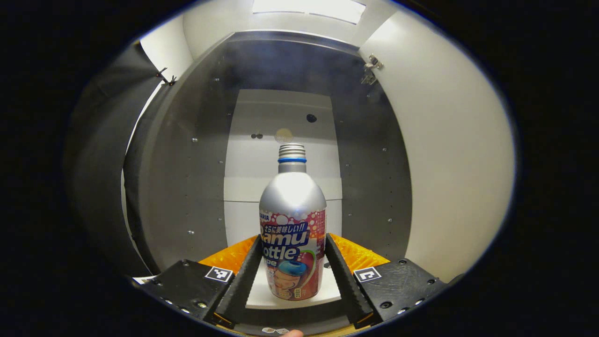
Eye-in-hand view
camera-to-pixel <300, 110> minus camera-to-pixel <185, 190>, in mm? Roughly 298 mm.
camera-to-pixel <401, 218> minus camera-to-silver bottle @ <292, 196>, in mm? Roughly 87 mm.
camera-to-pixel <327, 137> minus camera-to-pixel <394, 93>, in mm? Roughly 270 mm.
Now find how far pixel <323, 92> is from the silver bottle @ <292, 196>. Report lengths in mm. Roughly 520 mm.
